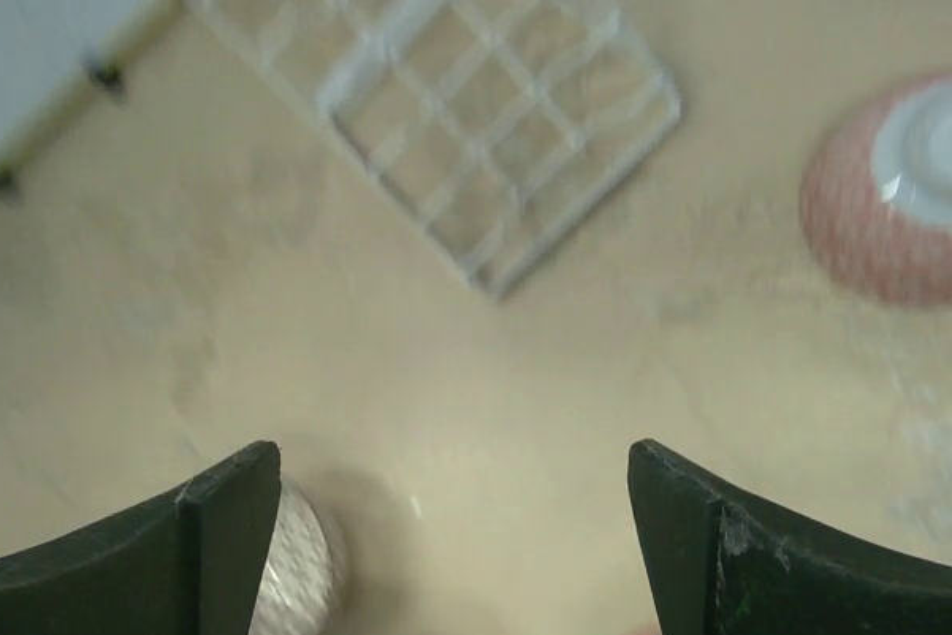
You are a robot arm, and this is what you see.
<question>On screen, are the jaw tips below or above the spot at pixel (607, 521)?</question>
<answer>Above.</answer>
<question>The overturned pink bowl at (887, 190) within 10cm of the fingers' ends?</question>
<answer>No.</answer>
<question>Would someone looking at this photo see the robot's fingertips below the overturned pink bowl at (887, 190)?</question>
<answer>Yes.</answer>
